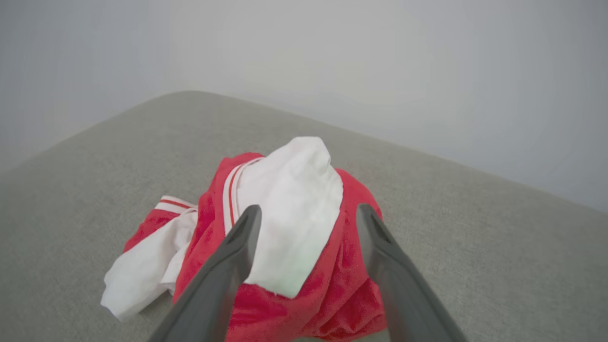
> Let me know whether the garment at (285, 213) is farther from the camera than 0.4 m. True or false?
false
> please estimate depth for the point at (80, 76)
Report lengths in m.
about 0.728 m
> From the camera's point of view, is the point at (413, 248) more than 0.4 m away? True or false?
false
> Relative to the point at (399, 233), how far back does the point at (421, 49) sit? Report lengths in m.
about 0.168 m
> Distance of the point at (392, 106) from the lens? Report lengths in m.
about 0.484 m
